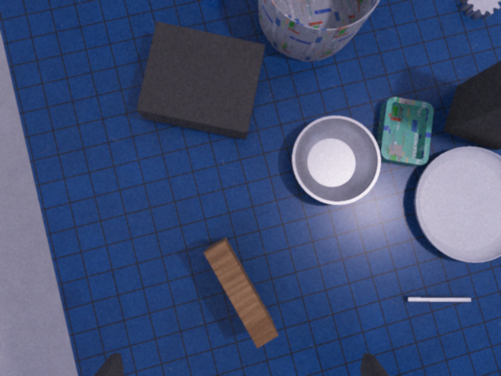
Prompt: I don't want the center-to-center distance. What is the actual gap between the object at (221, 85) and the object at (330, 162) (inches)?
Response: 2.3

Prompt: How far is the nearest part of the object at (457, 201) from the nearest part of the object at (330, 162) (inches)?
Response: 2.2

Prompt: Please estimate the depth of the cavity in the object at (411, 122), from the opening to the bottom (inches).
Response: 0.4

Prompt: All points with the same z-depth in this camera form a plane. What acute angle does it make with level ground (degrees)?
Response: 5

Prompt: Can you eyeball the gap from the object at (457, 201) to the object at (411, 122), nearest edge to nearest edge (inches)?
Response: 0.2

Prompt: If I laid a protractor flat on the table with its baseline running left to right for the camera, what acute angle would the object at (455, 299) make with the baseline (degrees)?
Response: 1

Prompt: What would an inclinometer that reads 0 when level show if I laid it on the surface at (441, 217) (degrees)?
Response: 0

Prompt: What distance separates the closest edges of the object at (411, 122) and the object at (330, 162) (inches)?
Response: 0.3

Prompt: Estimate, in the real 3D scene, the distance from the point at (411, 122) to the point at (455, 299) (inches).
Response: 9.1

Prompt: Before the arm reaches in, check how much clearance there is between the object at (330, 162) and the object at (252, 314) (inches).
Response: 4.3

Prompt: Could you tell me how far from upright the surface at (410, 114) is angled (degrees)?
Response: 90

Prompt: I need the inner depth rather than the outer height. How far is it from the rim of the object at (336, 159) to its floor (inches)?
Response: 0.9

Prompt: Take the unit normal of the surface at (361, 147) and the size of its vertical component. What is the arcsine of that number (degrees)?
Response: 56

